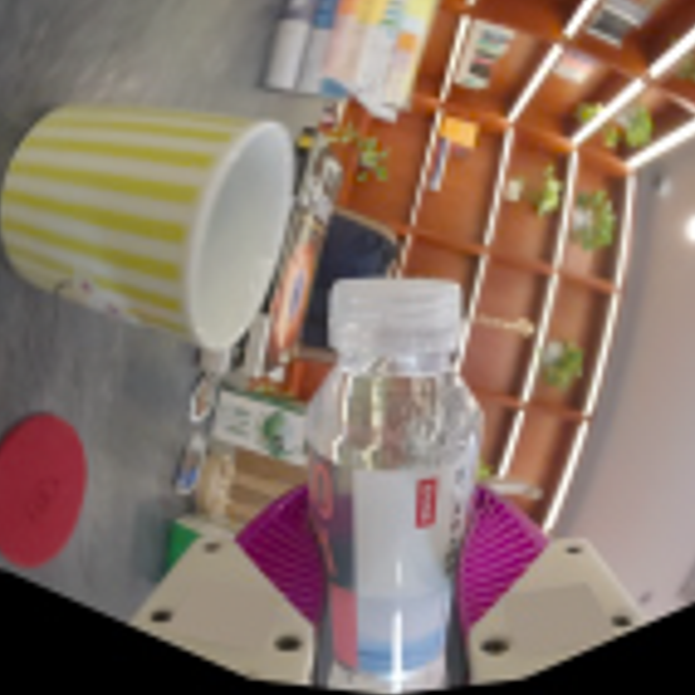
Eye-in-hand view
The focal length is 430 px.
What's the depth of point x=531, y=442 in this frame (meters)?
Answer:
roughly 2.544 meters
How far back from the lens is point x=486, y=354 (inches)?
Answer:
roughly 99.0 inches
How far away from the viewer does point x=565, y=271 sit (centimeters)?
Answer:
roughly 223.9 centimeters
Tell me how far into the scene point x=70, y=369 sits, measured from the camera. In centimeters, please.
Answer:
roughly 18.4 centimeters
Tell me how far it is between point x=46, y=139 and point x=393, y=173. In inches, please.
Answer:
roughly 104.0 inches
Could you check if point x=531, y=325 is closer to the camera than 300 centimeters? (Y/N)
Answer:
Y
